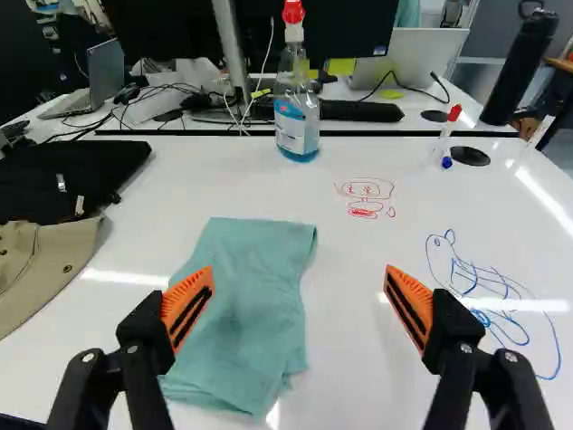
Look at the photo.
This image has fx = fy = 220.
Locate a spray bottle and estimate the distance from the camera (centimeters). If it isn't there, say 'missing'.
column 297, row 112, 43 centimetres
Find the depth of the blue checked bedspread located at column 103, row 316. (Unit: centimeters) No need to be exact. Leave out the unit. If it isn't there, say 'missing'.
missing
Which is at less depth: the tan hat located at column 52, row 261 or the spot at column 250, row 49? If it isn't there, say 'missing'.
tan hat located at column 52, row 261
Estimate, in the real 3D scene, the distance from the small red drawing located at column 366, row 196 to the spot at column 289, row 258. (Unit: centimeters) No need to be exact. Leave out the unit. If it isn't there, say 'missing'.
21
